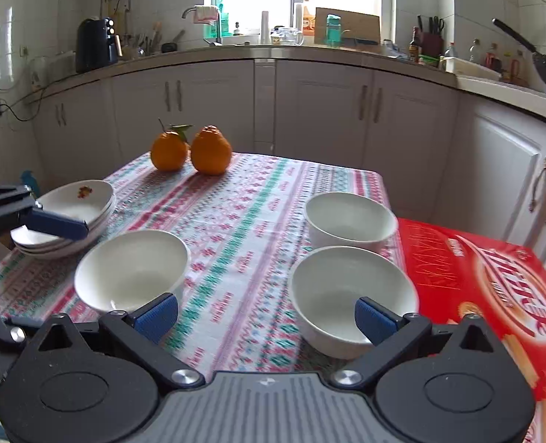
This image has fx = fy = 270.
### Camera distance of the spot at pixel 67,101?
114.6 cm

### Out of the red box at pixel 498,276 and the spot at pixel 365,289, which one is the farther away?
The red box at pixel 498,276

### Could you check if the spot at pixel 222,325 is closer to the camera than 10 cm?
No

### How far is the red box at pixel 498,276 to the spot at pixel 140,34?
199.2 cm

